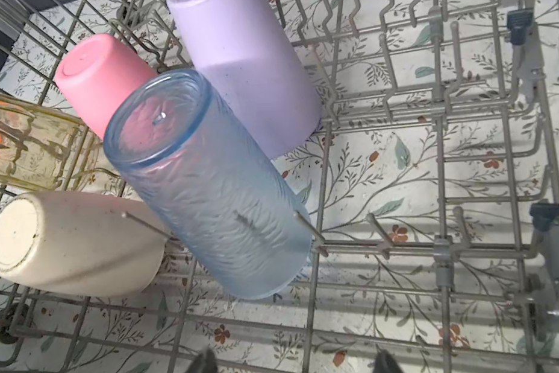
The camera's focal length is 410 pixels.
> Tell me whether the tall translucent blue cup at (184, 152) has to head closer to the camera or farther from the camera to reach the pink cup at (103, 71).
Farther.
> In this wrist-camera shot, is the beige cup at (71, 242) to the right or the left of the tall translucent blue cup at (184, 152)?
Left.
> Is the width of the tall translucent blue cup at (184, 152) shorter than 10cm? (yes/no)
Yes.
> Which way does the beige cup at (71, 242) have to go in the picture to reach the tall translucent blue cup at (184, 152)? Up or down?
Up.
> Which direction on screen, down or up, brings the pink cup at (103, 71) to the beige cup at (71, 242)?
Down.
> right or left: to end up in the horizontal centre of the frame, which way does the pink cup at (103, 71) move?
Right.
